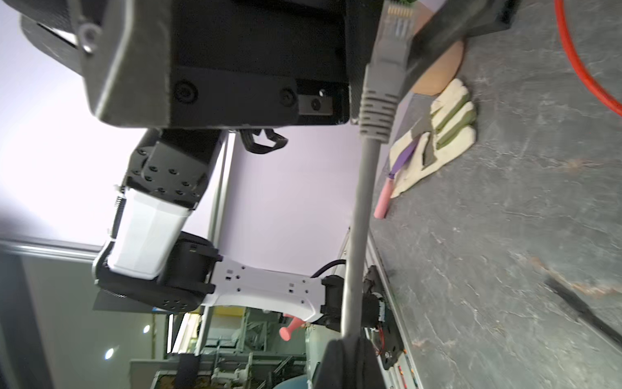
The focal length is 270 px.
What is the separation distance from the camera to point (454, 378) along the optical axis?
34.0cm

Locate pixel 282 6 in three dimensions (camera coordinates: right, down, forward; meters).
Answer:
(-0.012, -0.076, 0.124)

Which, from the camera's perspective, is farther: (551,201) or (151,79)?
(551,201)

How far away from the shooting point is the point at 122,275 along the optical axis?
372 millimetres

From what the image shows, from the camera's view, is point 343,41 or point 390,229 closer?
point 343,41

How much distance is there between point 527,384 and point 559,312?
7.9 cm

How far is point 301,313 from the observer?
48.1 centimetres

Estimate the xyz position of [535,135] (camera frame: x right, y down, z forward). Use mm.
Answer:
(264, -65, 291)

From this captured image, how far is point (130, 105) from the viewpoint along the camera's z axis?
84mm

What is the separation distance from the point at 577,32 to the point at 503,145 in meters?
0.130

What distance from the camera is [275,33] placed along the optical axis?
126mm

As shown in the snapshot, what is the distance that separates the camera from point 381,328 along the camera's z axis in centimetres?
52.5

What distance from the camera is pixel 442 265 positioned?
40.4 cm

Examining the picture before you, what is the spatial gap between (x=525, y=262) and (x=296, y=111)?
0.303m

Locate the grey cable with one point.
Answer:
(358, 217)

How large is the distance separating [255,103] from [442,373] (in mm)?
419

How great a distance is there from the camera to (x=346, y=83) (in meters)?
0.147

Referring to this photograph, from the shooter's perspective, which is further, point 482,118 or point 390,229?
point 390,229
